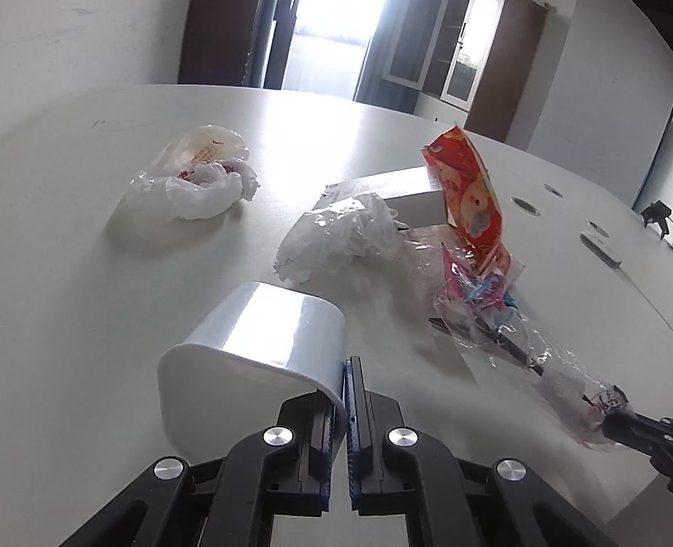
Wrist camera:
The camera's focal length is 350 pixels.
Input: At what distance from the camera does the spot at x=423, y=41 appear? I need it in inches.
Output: 100.6 inches.
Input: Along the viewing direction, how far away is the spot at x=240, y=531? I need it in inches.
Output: 1.9 inches.
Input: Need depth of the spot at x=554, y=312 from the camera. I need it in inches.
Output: 12.6 inches.
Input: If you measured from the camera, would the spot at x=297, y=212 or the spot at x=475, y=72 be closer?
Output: The spot at x=297, y=212.
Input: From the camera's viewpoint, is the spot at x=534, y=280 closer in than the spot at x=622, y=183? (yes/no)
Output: Yes.
